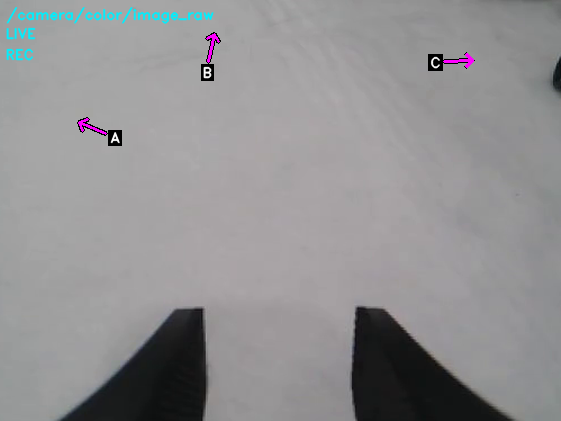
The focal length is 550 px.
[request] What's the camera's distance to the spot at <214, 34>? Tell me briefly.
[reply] Roughly 30.4 centimetres from the viewpoint.
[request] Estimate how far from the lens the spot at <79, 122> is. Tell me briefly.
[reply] Close to 26.2 centimetres.
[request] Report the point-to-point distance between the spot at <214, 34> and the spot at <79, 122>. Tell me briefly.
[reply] ~9.1 centimetres
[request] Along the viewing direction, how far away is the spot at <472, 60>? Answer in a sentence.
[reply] It's roughly 29.5 centimetres from the lens.
